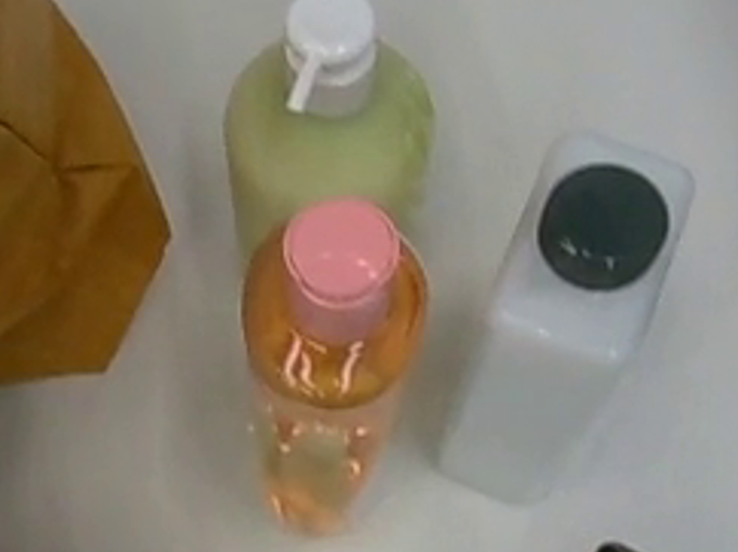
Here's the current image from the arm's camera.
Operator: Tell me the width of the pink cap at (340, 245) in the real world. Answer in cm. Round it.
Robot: 3 cm
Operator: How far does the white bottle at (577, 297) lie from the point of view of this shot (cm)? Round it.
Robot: 35 cm
